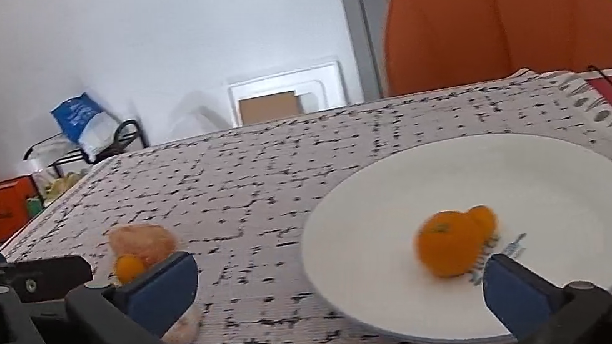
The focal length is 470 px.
(1) teleop here, will the small orange seen at 451,239 fit between the pads at 56 millimeters open? Answer yes or no.
Solution: yes
